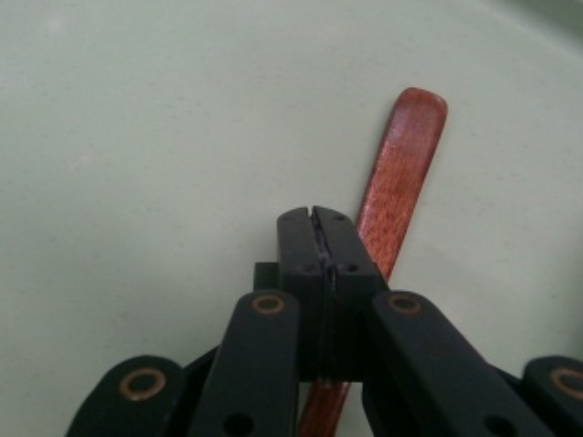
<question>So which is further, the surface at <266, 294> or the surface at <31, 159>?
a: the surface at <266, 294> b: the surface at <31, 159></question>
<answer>b</answer>
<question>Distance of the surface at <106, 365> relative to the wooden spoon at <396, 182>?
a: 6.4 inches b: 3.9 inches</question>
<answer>b</answer>
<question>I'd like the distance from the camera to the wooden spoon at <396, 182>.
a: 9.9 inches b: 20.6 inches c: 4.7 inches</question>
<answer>c</answer>
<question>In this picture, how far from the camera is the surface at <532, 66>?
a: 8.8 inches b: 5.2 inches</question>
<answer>b</answer>
